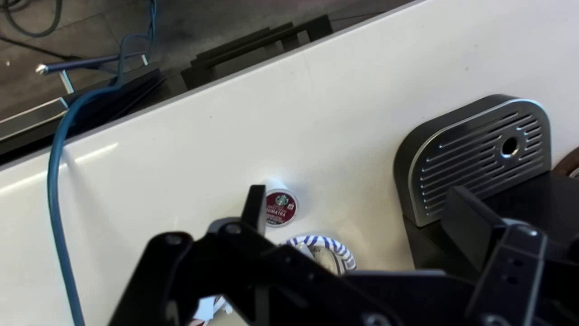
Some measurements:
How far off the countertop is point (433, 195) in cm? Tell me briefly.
Its height is 4.0 centimeters.

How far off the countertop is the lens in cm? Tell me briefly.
The camera is at 36.8 centimeters.

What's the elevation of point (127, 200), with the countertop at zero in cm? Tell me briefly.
Its height is 0.0 centimeters.

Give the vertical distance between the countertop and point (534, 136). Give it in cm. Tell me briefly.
Its height is 3.9 centimeters.

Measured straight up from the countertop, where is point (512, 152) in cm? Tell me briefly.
It's 3.9 centimeters up.

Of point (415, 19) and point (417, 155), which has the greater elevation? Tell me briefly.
Point (417, 155) is higher.

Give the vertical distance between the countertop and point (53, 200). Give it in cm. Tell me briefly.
It's 2.3 centimeters up.

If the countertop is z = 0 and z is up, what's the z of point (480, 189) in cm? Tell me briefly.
Its height is 4.1 centimeters.

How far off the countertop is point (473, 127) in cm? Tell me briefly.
Its height is 4.1 centimeters.

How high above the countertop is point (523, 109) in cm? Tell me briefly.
It's 4.0 centimeters up.

